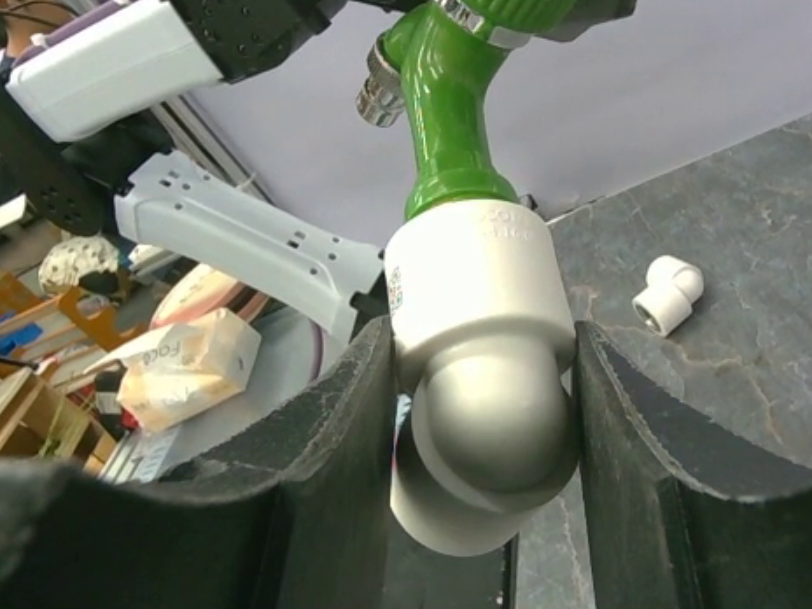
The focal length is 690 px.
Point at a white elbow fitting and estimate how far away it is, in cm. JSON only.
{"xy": [485, 335], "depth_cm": 12.9}
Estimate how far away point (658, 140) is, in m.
0.773
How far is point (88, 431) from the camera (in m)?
2.368
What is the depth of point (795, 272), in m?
0.517
